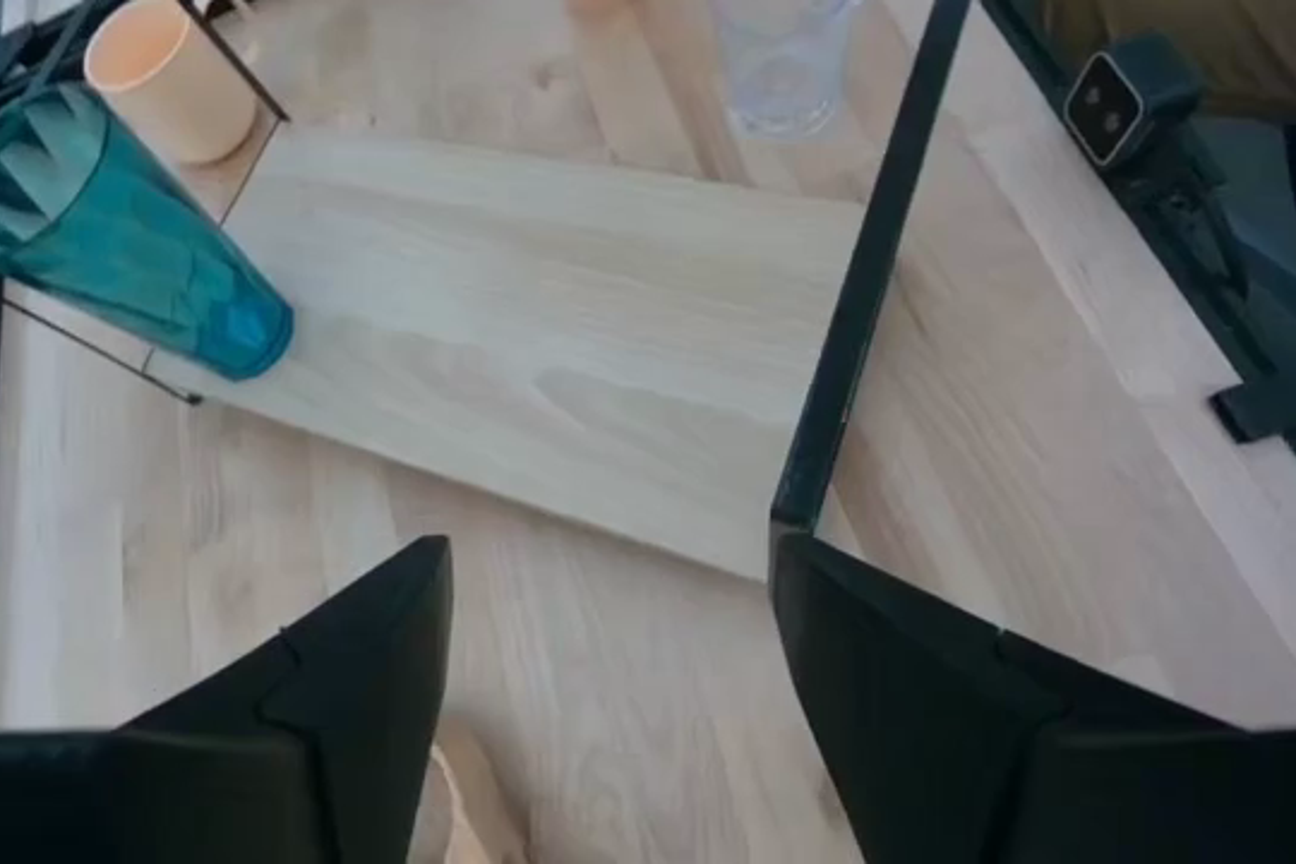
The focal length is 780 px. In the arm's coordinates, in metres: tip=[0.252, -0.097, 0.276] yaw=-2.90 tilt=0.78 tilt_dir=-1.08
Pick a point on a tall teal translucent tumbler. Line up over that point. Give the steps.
Tall teal translucent tumbler: pixel (68, 212)
Where the gripper would land: (716, 711)
Offset right in the picture ≈ -0.231 m
Offset up in the picture ≈ 0.179 m
Picture right, in the arm's axes = (cos(yaw), sin(yaw)) = (cos(-2.90), sin(-2.90)) = (-0.971, -0.239)
Picture up, in the arm's axes = (-sin(yaw), cos(yaw)) = (0.239, -0.971)
Move = offset right × picture right + offset up × picture up = -0.231 × (-0.971, -0.239) + 0.179 × (0.239, -0.971) = (0.267, -0.119) m
New position = tip + move = (0.252, -0.097) + (0.267, -0.119) = (0.519, -0.216) m
Length of the move = √(0.267² + (-0.119)²) = 0.292 m
Lined up before moving (within 0.02 m)? 0.292 ≥ 0.02, so no
